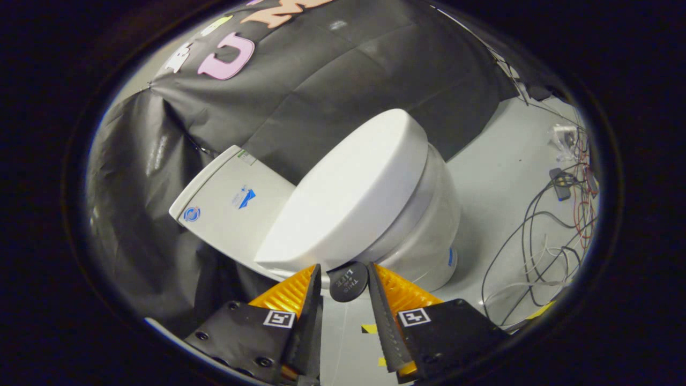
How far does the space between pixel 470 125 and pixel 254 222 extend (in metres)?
0.924

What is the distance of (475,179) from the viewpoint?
53.5cm

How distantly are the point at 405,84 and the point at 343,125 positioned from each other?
0.985 feet

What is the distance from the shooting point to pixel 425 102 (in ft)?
1.709

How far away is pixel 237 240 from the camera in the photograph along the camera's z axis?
37.7 cm

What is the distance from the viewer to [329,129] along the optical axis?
610 mm

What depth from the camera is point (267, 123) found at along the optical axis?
1.926 ft

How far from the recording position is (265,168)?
530mm

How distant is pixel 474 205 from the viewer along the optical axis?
481 millimetres

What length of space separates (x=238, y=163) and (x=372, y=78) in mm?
562

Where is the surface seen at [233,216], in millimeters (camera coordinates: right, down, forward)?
(-302, 50, 397)

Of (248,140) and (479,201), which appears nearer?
(479,201)

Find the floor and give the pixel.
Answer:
(498, 177)

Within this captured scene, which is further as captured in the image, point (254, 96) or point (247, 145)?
point (247, 145)

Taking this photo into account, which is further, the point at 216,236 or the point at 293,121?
the point at 293,121

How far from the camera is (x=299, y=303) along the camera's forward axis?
8.4 centimetres

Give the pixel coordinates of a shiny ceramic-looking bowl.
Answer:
(429, 236)

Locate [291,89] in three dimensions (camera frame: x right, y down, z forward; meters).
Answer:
(-0.203, -0.466, 0.502)

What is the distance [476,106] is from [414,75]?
32.7cm
